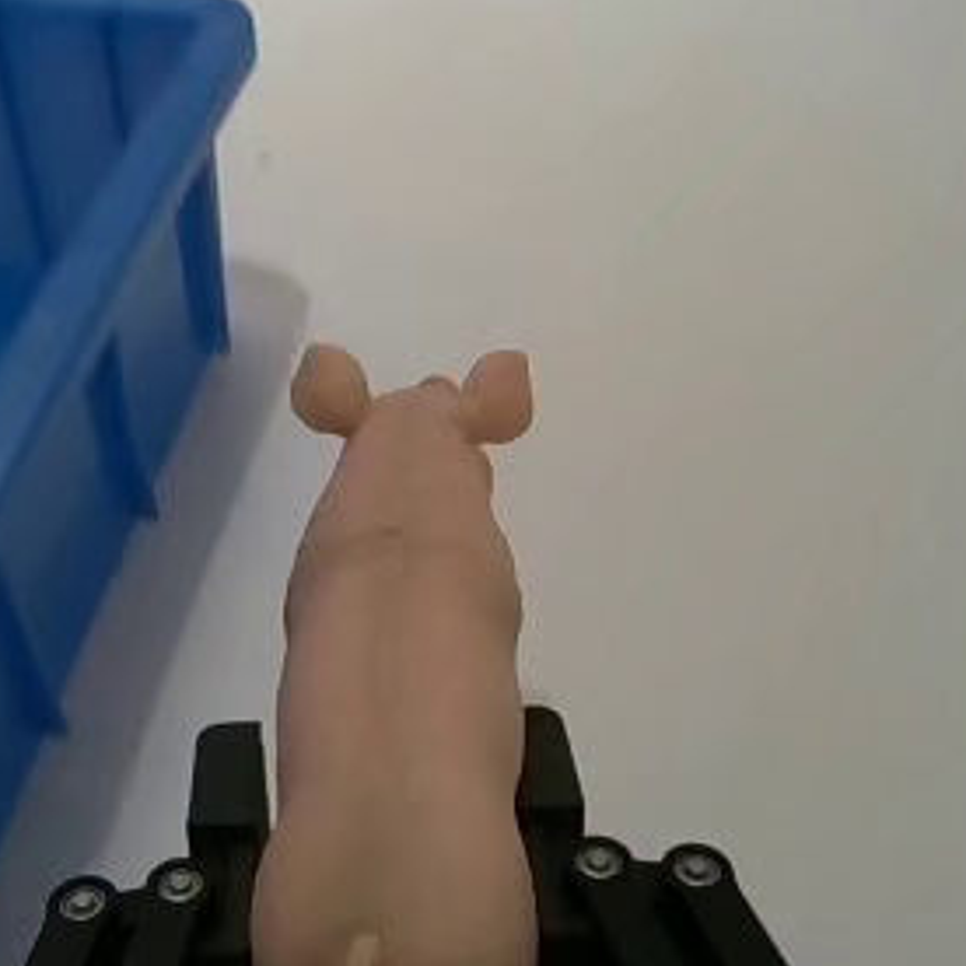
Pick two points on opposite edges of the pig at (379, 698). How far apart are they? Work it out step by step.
True size ≈ 2.7 cm
Edges: (278, 698), (523, 698)
Size in the image = 523 − 278 = 245 px
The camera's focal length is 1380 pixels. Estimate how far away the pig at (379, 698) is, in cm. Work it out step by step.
Depth = focal length × true size / size in the image = 1380 × 2.7 / 245 = 15.2 cm
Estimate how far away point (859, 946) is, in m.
0.21
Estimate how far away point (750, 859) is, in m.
0.22
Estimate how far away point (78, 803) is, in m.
0.22
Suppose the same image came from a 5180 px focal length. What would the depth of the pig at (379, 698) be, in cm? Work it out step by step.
Depth = focal length × true size / size in the image = 5180 × 2.7 / 245 = 57.1 cm
